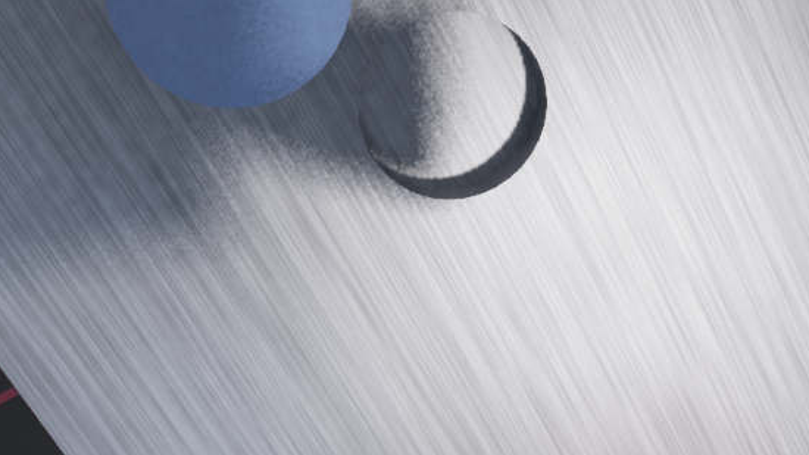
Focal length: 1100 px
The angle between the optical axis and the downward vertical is 19 degrees.
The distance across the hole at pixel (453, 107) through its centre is 3.1 centimeters.
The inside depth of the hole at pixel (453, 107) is 0.6 centimeters.
